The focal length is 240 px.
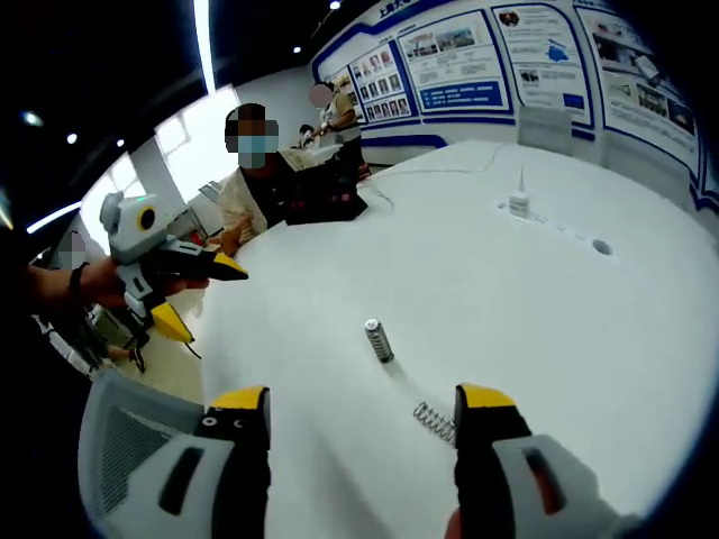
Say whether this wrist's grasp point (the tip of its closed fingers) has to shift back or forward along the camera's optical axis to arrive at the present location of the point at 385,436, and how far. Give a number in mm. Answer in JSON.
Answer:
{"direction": "forward", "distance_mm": 44}

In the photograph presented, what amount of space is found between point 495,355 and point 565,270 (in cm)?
16.9

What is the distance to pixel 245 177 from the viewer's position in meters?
0.733

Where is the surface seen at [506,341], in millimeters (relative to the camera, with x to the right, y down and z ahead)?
(142, 64, 198)

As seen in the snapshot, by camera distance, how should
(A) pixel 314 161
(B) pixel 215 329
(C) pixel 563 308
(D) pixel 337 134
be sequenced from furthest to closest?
1. (D) pixel 337 134
2. (A) pixel 314 161
3. (B) pixel 215 329
4. (C) pixel 563 308

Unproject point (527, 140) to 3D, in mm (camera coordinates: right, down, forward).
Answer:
(1190, -998, 1189)

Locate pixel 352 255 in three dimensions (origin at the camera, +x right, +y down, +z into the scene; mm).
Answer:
(-19, -38, 397)

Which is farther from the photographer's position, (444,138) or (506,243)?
(444,138)

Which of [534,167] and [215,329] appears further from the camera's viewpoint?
[534,167]

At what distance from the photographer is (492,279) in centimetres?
26.5

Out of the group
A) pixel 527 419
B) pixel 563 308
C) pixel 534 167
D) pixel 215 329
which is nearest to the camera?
pixel 527 419

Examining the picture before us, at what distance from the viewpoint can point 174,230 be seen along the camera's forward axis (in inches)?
125.10

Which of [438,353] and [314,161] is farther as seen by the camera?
[314,161]

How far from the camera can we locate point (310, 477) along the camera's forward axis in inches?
5.89

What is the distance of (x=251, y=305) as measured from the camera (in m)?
0.375

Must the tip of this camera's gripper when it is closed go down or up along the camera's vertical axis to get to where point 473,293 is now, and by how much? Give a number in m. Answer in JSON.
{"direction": "up", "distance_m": 0.043}

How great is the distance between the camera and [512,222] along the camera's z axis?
335 millimetres

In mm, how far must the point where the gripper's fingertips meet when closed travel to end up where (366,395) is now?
94

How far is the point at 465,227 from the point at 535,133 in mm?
1626

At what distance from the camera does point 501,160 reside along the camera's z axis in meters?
0.584

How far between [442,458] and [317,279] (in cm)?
30.8

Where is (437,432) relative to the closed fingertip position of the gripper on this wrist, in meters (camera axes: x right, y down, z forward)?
(0.057, 0.066, 0.033)

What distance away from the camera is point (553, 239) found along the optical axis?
275mm

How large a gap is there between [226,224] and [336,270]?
0.626 metres

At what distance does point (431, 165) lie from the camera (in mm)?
665

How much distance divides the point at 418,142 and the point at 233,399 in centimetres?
312.3

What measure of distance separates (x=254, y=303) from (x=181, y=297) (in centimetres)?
287.1
